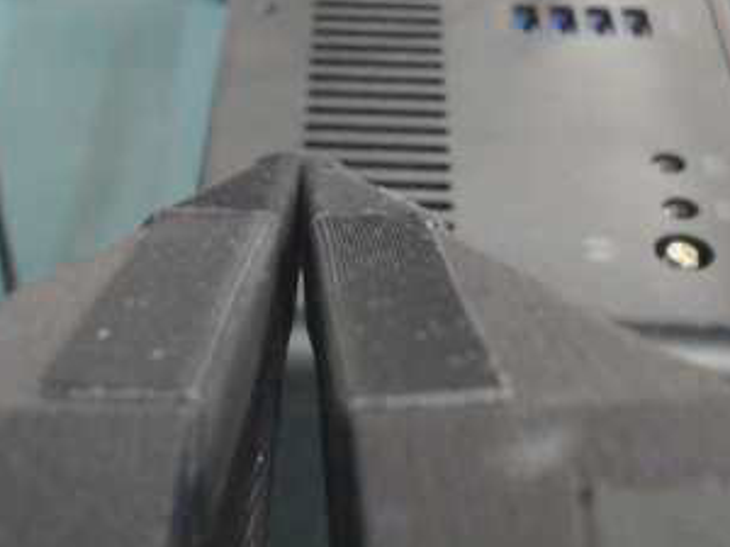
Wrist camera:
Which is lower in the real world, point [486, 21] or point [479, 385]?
point [486, 21]
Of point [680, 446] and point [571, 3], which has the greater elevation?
point [680, 446]
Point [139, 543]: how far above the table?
31.4 centimetres
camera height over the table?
36.3 centimetres
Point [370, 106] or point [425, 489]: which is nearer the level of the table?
point [370, 106]
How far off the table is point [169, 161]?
0.0 centimetres
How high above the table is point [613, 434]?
31.5 centimetres
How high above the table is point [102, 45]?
0.0 centimetres
